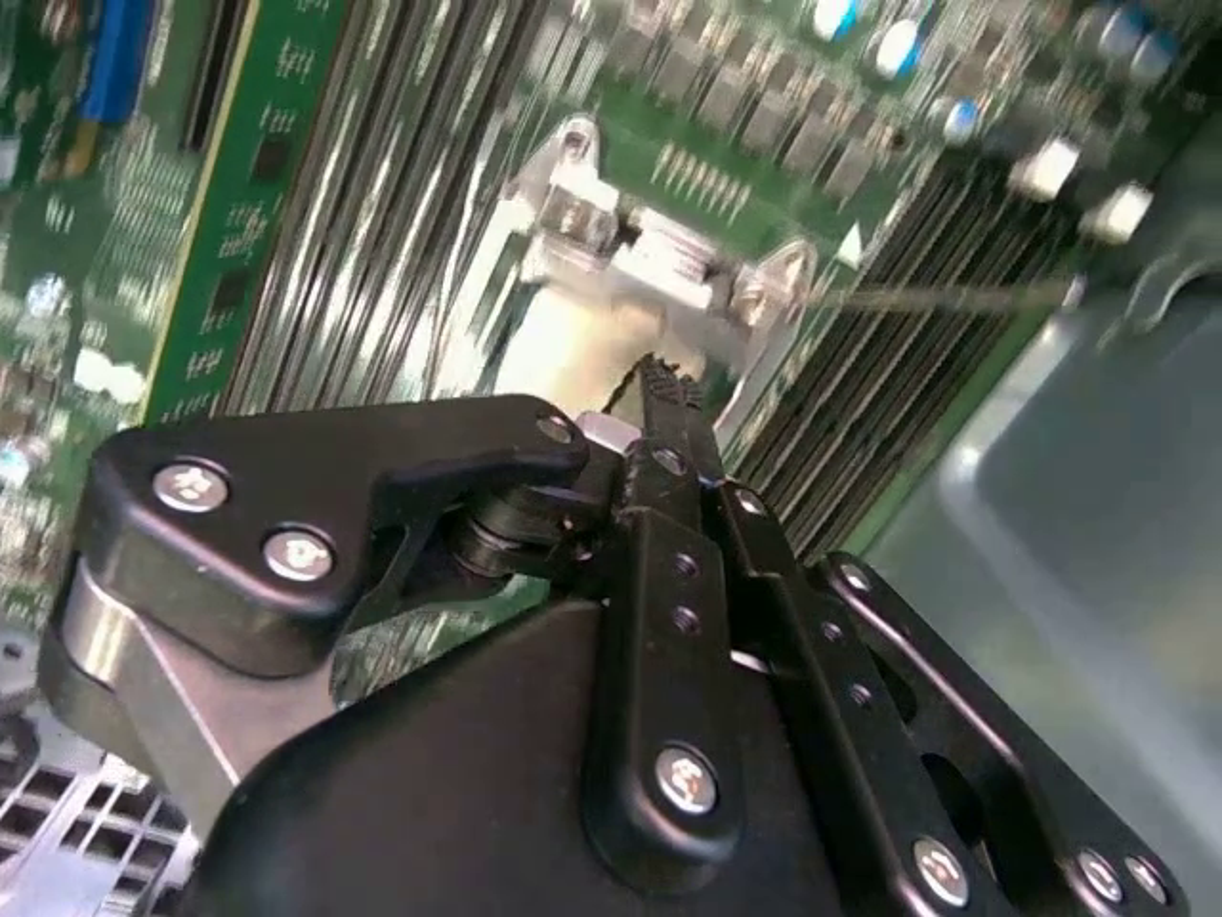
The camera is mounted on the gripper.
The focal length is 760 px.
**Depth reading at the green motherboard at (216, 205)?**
approx. 13 centimeters

